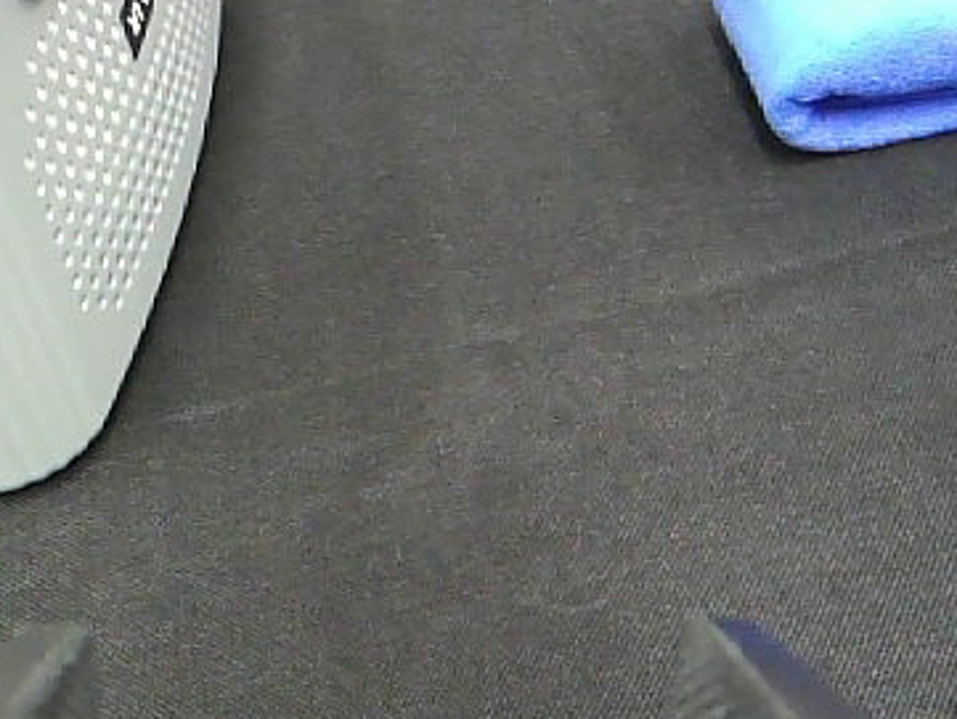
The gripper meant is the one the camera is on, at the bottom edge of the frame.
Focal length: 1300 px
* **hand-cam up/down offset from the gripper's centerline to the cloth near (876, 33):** 1.7 cm up
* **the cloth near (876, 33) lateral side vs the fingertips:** Right
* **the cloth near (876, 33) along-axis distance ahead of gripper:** 39.5 cm
